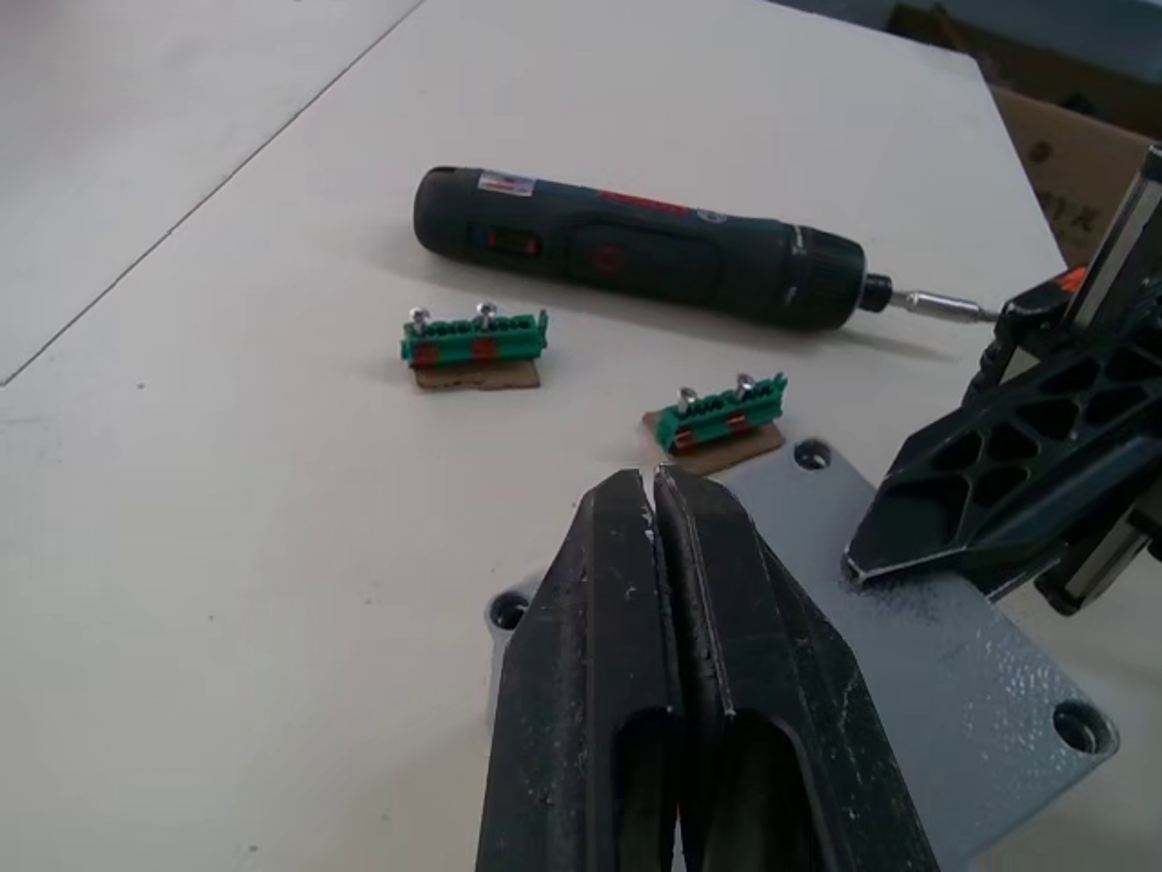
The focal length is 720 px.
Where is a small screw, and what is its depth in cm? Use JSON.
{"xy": [485, 309], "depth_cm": 23.0}
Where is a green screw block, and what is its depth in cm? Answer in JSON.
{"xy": [719, 416], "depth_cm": 22.8}
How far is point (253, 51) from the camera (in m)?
0.362
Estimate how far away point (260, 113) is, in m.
0.325
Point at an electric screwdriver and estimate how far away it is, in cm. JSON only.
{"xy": [792, 277], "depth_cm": 26.4}
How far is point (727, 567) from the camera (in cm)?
6.9
